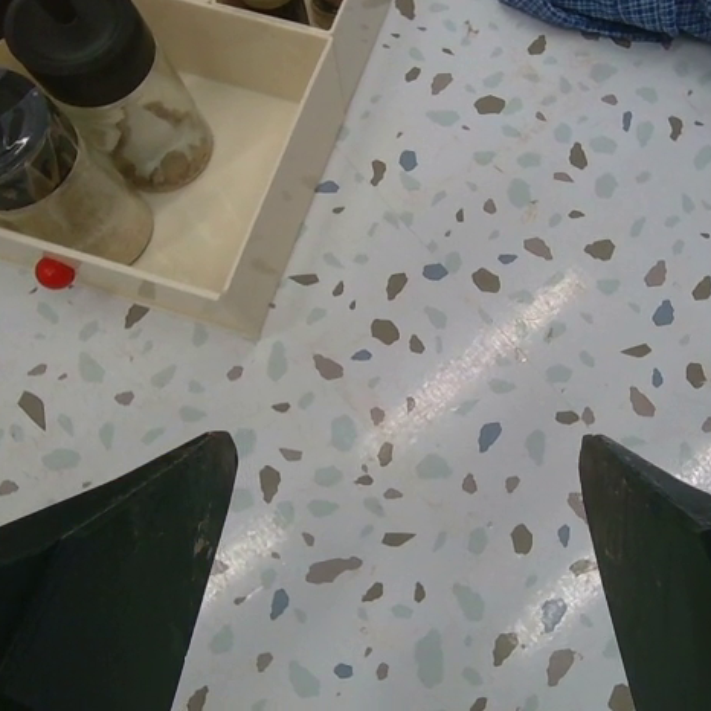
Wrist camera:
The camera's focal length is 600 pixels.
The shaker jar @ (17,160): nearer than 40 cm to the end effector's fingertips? yep
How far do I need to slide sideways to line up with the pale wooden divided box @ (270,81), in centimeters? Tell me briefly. From here, 9.9 cm to the left.
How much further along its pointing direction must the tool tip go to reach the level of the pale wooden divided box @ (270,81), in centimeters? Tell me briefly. Estimated 30.6 cm.
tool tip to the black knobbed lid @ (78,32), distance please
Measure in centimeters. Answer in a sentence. It's 27.3 cm.
